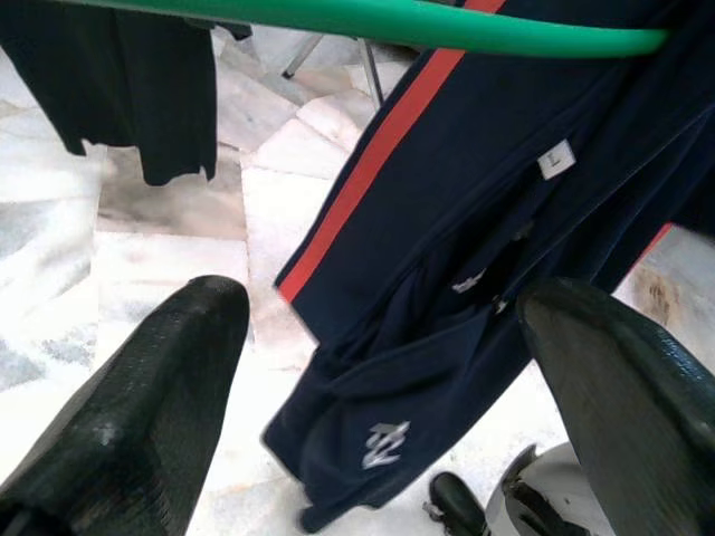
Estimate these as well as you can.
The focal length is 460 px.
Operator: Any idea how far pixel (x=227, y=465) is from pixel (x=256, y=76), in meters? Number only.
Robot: 1.000
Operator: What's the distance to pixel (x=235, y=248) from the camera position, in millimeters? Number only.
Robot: 943
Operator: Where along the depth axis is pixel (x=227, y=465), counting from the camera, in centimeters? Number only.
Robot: 72.5
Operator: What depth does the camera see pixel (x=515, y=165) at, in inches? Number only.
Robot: 6.4
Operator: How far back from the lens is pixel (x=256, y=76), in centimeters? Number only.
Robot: 124.7
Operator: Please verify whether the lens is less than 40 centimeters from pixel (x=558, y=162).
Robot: Yes.
